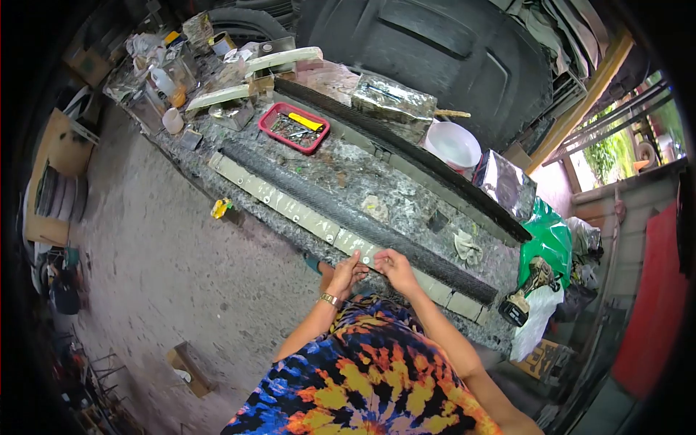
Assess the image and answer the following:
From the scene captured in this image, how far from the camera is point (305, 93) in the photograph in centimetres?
63.9

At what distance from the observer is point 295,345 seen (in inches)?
15.39

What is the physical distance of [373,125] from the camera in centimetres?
60.2

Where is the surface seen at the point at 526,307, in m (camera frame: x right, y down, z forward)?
(0.580, 0.290, 0.543)

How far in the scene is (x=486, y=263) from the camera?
2.144 ft

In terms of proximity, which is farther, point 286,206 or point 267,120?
point 267,120

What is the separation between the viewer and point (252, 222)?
1.444 m

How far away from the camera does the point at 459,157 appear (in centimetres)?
65.8

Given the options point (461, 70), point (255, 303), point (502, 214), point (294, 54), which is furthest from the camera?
point (255, 303)

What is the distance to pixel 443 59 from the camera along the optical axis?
1031mm

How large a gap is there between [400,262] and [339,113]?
0.476 m

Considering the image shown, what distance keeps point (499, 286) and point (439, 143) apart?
528 millimetres

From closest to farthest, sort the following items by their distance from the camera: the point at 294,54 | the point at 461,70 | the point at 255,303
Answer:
1. the point at 294,54
2. the point at 461,70
3. the point at 255,303

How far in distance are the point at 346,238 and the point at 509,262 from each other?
0.590m

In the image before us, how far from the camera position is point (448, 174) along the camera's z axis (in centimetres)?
59.8

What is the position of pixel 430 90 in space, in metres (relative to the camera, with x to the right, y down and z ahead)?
(0.498, -0.872, 1.230)

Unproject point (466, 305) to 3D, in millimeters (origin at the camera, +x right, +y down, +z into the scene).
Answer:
(327, 244, 562)

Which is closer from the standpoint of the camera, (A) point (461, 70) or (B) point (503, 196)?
(B) point (503, 196)

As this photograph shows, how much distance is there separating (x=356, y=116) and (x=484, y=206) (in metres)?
0.475

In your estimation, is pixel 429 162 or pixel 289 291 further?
pixel 289 291

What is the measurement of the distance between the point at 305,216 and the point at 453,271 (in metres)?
0.451

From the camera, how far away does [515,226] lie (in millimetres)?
575

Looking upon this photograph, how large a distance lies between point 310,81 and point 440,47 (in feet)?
2.876
